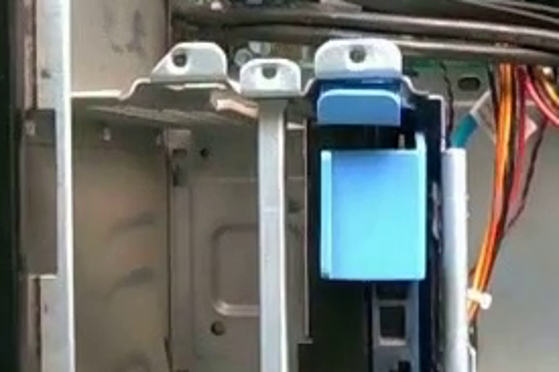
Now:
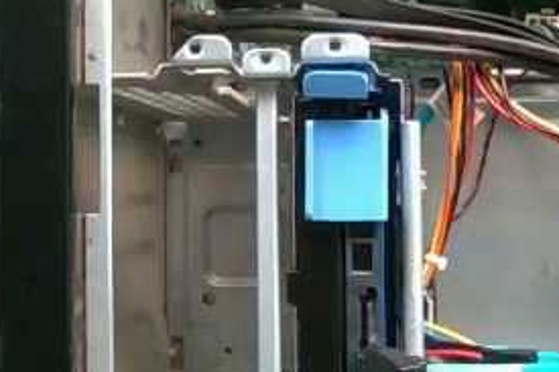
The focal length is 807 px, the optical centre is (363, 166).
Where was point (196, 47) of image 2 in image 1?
[180, 59]
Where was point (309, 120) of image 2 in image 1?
[326, 151]
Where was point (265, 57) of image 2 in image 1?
[268, 71]
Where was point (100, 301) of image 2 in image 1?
out of view
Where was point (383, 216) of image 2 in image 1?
[418, 273]
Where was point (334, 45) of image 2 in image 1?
[356, 55]
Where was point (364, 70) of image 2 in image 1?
[394, 87]
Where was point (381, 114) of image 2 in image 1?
[416, 143]
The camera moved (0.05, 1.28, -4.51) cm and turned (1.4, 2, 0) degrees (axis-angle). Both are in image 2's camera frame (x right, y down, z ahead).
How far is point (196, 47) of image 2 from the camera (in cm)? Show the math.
Match in image 1: (180, 59)
Lens distortion: small
Corrected for the turn = (180, 59) rotated by (-1.4, -2, 0) degrees = (151, 78)
Shift in x = 151 − 196 = -45 px
Pixels from centre = 151 − 363 = -212 px
Depth = (focal length × move right − pixels from centre × move ahead) / shift = (807 × 0.05 − (-212) × (-4.51)) / (-45) = (40.35 − 956.12) / (-45) = -915.77 / (-45) = 20.4 cm
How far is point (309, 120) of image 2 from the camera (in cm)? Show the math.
Match in image 1: (326, 151)
Lens distortion: small
Corrected for the turn = (326, 151) rotated by (-1.4, -2, 0) degrees = (298, 171)
Shift in y = 171 − 120 = 51 px
Pixels from centre = 171 − 166 = 5 px
Depth = (focal length × move down − pixels from centre × move ahead) / shift = (807 × 1.28 − 5 × (-4.51)) / 51 = (1032.96 − (-22.55)) / 51 = 1055.51 / 51 = 20.7 cm
